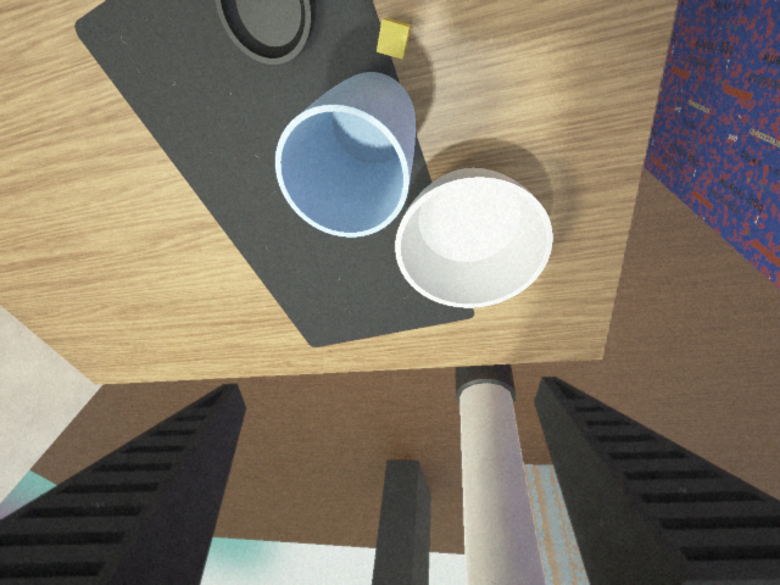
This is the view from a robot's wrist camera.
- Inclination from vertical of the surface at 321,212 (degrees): 0
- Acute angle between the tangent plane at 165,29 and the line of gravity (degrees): 90
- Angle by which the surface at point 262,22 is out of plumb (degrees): 90
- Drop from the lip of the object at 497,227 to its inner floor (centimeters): 5.6
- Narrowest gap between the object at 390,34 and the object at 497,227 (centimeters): 9.6
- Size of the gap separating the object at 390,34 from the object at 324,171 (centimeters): 1.5
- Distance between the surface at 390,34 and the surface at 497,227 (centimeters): 19.9
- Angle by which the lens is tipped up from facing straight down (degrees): 41
